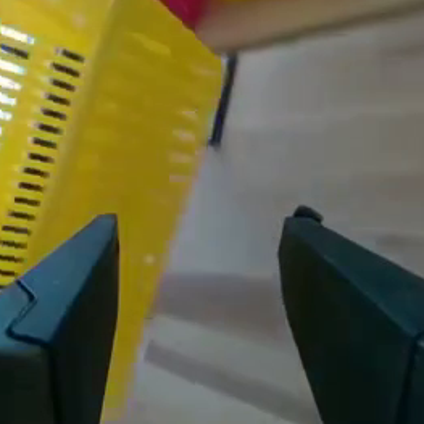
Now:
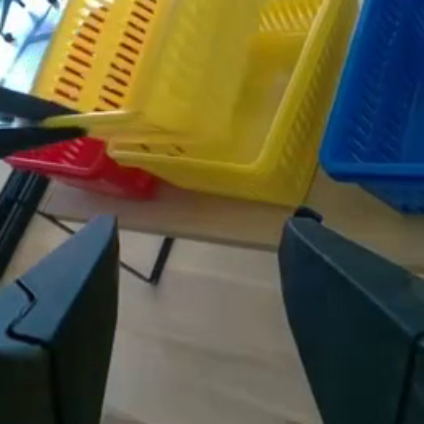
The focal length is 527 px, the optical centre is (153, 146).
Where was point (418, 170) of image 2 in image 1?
out of view
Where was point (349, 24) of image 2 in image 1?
out of view
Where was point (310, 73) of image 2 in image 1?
out of view
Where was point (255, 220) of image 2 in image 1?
[316, 1]
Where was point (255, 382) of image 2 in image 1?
[342, 207]
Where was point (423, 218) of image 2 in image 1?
out of view
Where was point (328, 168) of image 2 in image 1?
out of view
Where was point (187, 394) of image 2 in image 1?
[272, 236]
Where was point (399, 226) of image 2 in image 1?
out of view
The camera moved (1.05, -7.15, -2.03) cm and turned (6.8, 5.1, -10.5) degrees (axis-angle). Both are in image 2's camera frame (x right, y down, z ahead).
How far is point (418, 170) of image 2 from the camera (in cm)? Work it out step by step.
In image 1: out of view, so can't triangulate
Depth ≈ 19.9 cm
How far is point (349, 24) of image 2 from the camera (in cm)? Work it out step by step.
In image 1: out of view, so can't triangulate
Depth ≈ 30.2 cm
